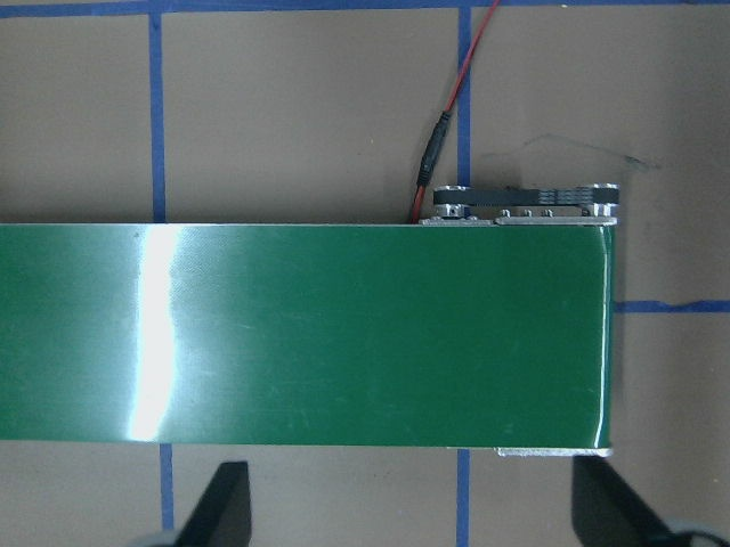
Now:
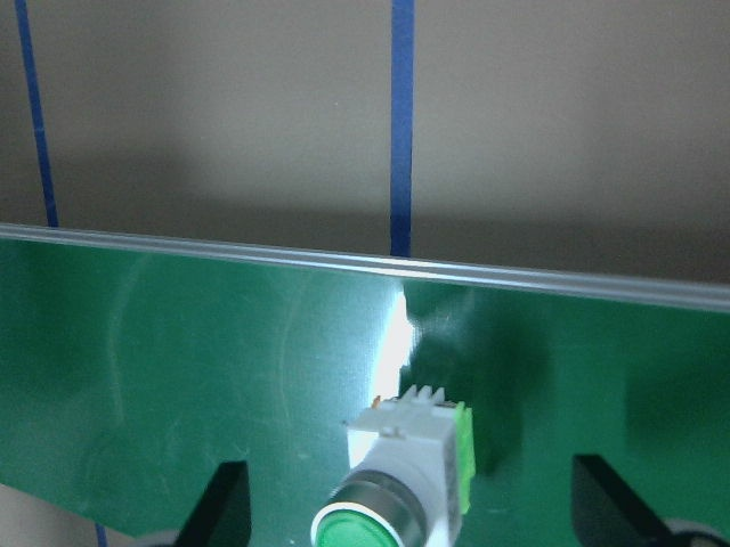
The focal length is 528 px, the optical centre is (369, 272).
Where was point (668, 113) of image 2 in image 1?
[289, 161]
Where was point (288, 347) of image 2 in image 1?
[89, 277]
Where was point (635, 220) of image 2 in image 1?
[280, 211]
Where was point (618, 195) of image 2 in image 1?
[271, 199]
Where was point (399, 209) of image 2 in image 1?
[158, 211]
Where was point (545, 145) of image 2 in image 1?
[235, 175]
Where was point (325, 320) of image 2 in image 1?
[113, 258]
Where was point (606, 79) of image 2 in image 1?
[260, 144]
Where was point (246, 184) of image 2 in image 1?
[53, 199]
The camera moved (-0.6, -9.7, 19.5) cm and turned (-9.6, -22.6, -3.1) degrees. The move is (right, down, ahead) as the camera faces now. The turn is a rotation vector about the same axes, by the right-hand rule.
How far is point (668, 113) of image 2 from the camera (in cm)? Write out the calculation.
Match in image 1: (289, 161)
Lens distortion: small
Without the rotation = (289, 161) rotated by (9.6, 22.6, 3.1) degrees = (512, 61)
Shift in x = 512 - 668 = -156 px
Pixels from centre = 512 - 369 = 143 px
Depth = (focal length * move right - pixels from centre * move ahead) / shift = (528 * (-0.6) - 143 * 19.5) / (-156) = (-316.8 - 2788.5) / (-156) = -3105.3 / (-156) = 19.9 cm
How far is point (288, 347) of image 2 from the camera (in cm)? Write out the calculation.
Match in image 1: (89, 277)
Lens distortion: small
Without the rotation = (89, 277) rotated by (9.6, 22.6, 3.1) degrees = (320, 183)
Shift in y = 183 - 347 = -164 px
Pixels from centre = 183 - 272 = -89 px
Depth = (focal length * move down - pixels from centre * move ahead) / shift = (528 * (-9.7) - (-89) * 19.5) / (-164) = (-5121.6 - (-1735.5)) / (-164) = -3386.1 / (-164) = 20.6 cm
